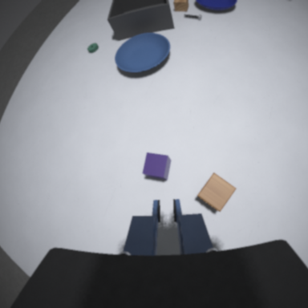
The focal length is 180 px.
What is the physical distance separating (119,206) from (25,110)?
32.9cm

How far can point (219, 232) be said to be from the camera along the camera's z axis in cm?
20.2

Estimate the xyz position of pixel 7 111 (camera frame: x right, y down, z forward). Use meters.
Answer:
(-0.402, -0.116, 0.381)

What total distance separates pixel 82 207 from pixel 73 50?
1.176ft

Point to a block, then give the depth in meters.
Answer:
(156,165), 0.215 meters

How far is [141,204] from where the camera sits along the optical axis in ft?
0.771

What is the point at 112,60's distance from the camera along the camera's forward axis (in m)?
0.317

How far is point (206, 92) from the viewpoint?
253mm

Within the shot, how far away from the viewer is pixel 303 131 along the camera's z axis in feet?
0.664

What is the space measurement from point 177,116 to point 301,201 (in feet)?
0.697

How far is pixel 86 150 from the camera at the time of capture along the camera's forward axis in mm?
277

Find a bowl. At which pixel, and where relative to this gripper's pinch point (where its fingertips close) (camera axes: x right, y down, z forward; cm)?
[142, 52], offset (-3.2, -22.2, 17.0)

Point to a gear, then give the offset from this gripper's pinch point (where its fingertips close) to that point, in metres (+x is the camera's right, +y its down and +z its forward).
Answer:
(93, 47), offset (-0.140, -0.263, 0.202)

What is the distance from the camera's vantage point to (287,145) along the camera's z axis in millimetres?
205

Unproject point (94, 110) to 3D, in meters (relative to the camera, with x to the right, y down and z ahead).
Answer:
(-0.100, -0.073, 0.293)

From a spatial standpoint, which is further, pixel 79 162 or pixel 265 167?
pixel 79 162

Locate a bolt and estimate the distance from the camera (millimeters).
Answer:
(193,16), 297 millimeters

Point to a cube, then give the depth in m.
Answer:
(181, 5), 0.300 m

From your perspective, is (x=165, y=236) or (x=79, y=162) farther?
(x=79, y=162)

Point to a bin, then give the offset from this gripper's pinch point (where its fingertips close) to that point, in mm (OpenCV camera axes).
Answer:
(140, 18), offset (-38, -291, 148)

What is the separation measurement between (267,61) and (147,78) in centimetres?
21.0

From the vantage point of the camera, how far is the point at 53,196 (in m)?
0.272

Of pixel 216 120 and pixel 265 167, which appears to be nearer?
pixel 265 167
